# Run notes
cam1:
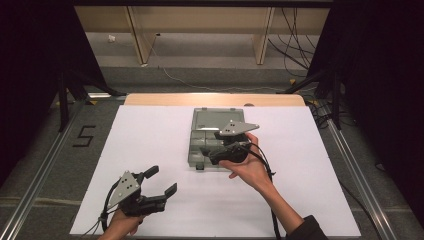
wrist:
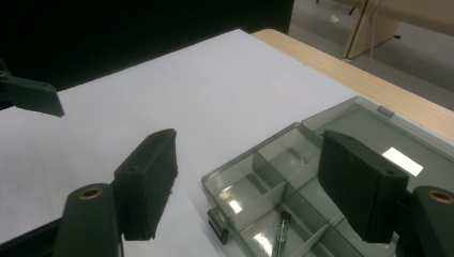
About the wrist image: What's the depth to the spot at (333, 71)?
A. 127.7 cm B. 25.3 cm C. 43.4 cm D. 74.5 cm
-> C
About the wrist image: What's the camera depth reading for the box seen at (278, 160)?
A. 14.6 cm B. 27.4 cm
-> B
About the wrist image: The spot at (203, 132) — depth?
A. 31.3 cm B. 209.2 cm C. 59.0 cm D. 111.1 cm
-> A
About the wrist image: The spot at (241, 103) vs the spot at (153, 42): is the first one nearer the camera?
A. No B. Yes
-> B
